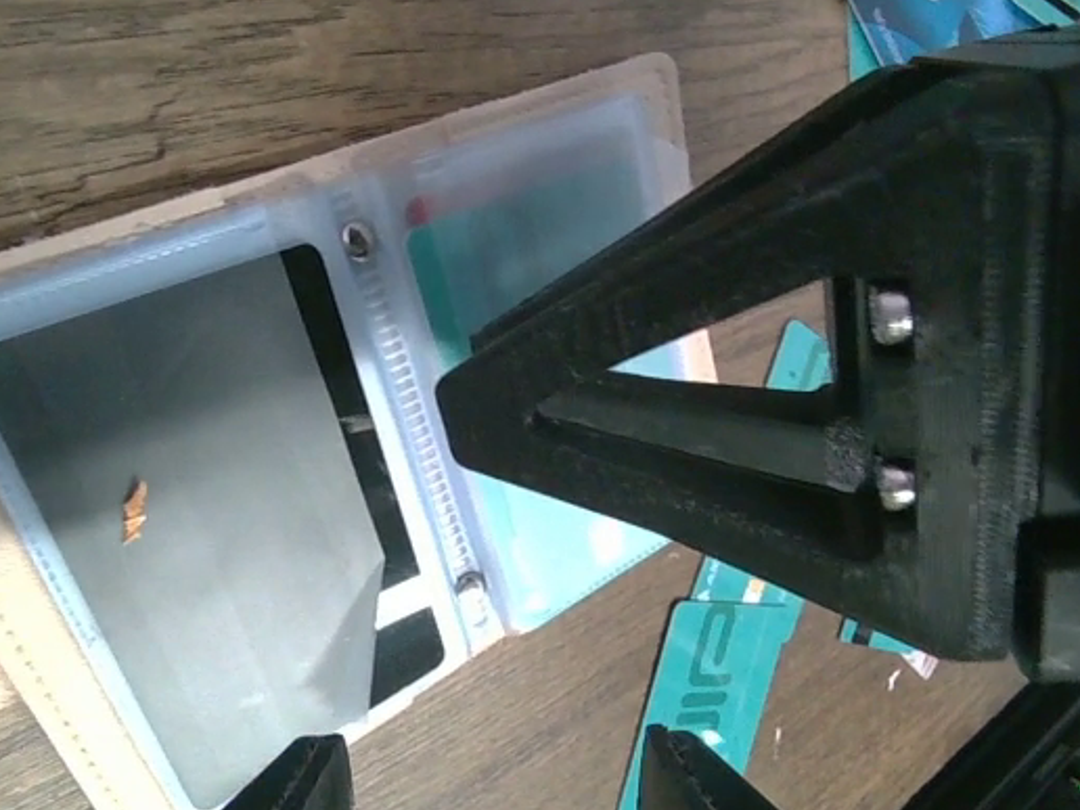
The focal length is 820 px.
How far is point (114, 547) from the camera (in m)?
0.13
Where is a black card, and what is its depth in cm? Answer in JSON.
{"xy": [128, 392], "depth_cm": 12.3}
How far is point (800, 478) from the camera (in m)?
0.12
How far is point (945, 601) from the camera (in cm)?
9.8
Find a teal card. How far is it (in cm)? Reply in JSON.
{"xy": [547, 245], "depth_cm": 15.6}
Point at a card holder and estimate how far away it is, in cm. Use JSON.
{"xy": [379, 371], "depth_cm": 14.7}
